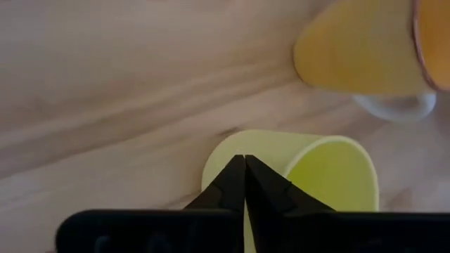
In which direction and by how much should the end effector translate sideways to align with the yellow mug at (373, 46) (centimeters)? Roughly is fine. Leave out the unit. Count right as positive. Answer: 8
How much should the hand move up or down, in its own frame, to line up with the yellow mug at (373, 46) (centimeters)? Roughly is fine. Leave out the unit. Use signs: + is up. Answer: 6
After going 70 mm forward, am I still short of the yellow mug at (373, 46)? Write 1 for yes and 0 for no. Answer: 0
